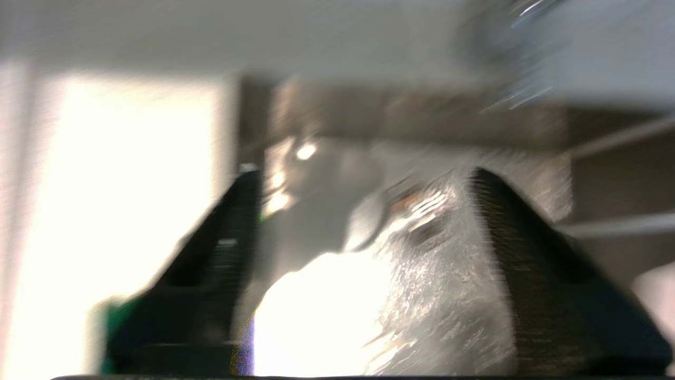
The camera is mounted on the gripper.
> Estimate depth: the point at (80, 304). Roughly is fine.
32 centimeters
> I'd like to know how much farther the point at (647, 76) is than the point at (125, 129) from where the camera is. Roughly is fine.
6 centimeters
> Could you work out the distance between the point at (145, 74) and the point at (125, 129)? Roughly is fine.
6 centimeters
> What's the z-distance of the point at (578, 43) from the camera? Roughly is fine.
39 centimeters
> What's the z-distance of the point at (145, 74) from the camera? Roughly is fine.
34 centimeters
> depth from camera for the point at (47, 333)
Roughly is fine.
32 centimeters
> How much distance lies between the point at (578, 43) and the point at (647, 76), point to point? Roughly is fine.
9 centimeters
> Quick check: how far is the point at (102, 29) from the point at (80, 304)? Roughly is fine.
27 centimeters
